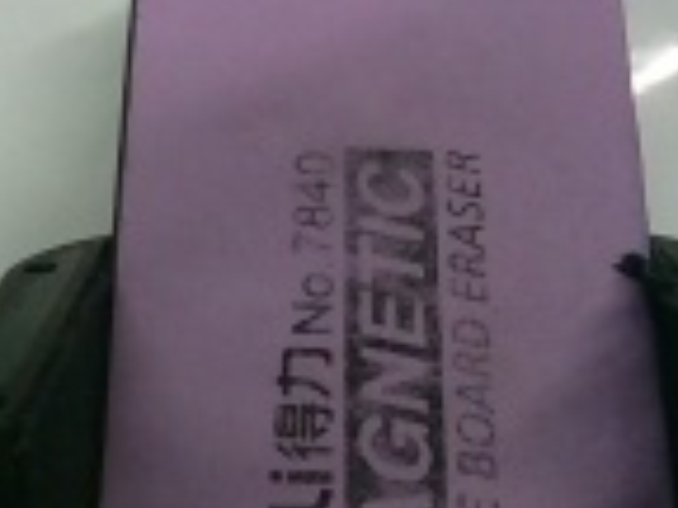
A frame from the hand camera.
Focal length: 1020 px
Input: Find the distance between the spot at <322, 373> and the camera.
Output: I'd say 8.2 cm.
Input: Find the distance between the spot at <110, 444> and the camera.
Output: I'd say 7.8 cm.
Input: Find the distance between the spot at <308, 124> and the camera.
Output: I'd say 9.0 cm.
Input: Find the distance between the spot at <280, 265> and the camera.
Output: I'd say 8.4 cm.
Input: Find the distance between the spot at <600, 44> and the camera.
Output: I'd say 9.6 cm.
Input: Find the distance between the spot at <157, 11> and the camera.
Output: I'd say 9.3 cm.
